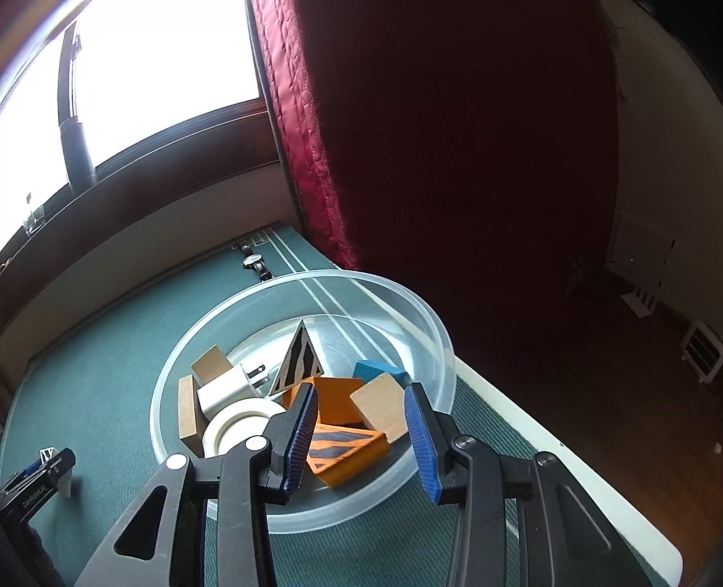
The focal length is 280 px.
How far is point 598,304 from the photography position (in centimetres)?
108.6

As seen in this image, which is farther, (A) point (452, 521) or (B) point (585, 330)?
(B) point (585, 330)

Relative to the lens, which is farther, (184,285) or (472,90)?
(184,285)

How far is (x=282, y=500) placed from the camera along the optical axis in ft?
0.209

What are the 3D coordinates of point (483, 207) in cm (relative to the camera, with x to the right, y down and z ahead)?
(18.9, -17.4, 38.9)

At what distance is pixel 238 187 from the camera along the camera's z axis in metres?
0.461

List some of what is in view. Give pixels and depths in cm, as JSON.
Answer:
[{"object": "tape roll", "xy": [235, 425], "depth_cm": 16.2}, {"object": "striped white triangle", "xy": [301, 357], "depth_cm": 18.4}, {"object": "white plug adapter", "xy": [226, 391], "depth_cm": 17.9}, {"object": "bowl", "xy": [434, 334], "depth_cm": 18.8}, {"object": "blue block", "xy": [373, 370], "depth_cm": 18.6}]

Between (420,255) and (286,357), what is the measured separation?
267mm

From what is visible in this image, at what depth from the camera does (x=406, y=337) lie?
0.739 feet

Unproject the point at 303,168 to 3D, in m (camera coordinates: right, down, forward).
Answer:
(-0.087, -0.215, 0.353)

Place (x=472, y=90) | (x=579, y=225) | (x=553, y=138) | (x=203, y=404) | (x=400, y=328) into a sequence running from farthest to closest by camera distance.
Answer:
1. (x=579, y=225)
2. (x=553, y=138)
3. (x=472, y=90)
4. (x=400, y=328)
5. (x=203, y=404)

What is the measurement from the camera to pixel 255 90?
474 mm

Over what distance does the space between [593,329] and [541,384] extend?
475mm

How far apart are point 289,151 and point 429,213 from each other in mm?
238

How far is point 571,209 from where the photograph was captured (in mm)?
560

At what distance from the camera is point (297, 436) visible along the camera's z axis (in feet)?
0.272

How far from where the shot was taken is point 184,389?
174 millimetres

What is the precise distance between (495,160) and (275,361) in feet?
1.384
